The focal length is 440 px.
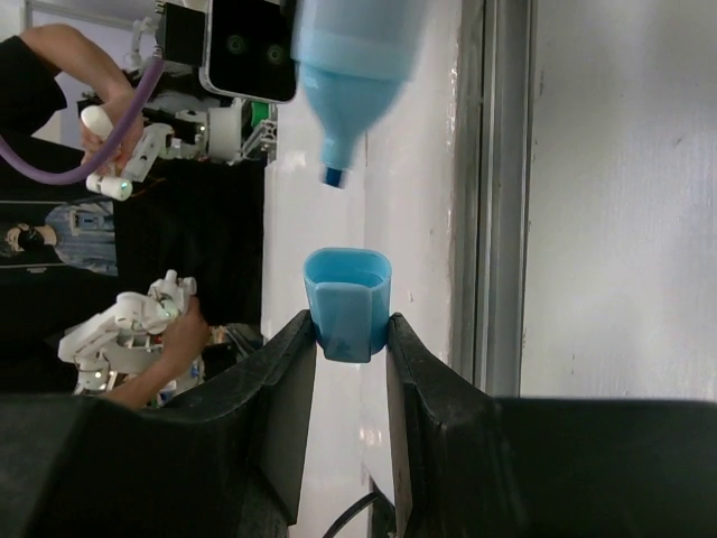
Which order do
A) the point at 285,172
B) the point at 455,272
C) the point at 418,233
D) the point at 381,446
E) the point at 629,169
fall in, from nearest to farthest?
the point at 629,169 < the point at 455,272 < the point at 418,233 < the point at 381,446 < the point at 285,172

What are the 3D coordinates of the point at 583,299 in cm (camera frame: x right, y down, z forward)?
(10.1, 1.6, 20.6)

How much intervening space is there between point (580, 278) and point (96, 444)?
8.33 inches

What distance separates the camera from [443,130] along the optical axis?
0.990ft

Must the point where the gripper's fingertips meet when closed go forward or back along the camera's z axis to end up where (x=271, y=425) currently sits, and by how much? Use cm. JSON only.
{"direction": "back", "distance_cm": 7.0}

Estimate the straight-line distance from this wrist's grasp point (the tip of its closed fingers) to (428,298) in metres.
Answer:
0.17

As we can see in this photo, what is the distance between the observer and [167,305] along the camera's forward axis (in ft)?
2.84

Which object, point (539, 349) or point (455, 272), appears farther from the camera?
point (455, 272)

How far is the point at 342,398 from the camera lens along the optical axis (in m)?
0.47

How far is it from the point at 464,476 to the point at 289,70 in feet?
0.66

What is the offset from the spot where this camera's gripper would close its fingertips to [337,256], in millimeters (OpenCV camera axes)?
(-2, -22, -32)

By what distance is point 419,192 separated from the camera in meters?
0.33

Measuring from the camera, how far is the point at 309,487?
0.56 meters

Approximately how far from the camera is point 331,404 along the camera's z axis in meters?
0.50

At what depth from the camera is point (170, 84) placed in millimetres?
1991

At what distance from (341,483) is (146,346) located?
0.62 meters

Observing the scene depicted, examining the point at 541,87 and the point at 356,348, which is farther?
the point at 541,87

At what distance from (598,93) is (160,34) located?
0.646 feet

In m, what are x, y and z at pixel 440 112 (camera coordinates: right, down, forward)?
(0.050, -0.106, 0.305)

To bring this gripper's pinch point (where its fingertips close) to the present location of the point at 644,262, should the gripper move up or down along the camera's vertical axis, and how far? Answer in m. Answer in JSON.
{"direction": "up", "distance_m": 0.020}

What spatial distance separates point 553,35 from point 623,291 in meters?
0.14

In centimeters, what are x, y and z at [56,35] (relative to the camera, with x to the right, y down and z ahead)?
(-53.8, -39.7, 75.0)

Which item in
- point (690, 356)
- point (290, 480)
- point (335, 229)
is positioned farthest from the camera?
point (335, 229)

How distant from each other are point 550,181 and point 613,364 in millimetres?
94

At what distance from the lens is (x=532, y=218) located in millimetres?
235

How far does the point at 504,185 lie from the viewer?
257 millimetres

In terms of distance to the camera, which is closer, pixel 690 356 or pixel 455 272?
pixel 690 356
